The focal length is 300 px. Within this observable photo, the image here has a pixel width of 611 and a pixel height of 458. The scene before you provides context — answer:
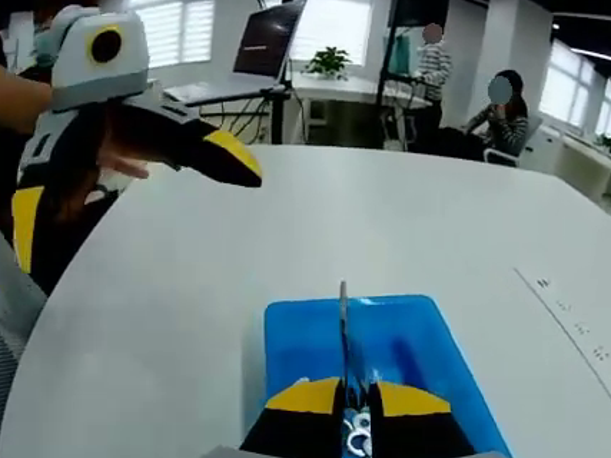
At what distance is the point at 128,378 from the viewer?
186 mm

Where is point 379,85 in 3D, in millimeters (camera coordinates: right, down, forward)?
(412, -870, 1631)

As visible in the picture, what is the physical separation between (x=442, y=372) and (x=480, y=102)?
4.397 m

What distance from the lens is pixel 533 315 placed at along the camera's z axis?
248mm

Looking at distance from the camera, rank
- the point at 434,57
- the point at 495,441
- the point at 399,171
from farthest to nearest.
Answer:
the point at 434,57, the point at 399,171, the point at 495,441

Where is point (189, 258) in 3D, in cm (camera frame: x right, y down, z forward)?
(-12.9, 3.0, 31.6)

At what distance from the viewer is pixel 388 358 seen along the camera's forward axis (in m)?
0.214

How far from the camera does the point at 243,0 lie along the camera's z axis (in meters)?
3.304

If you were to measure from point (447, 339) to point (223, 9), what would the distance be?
4.686m

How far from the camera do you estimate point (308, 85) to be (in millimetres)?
2137

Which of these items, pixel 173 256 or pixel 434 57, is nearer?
pixel 173 256

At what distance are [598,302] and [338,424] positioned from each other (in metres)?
0.424

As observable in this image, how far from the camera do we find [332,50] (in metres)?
2.728

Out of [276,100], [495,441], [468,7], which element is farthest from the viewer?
[468,7]

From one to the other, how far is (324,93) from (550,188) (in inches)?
66.68

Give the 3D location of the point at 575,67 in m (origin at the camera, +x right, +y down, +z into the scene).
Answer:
(4.419, -2.954, 3.055)

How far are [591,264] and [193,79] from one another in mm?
4690

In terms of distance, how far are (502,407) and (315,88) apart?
2.172 m

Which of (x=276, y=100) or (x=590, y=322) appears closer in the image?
(x=590, y=322)

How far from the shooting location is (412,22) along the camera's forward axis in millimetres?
1392

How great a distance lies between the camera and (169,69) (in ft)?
12.213

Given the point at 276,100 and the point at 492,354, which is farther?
the point at 276,100

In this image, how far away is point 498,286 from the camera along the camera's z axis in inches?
11.40
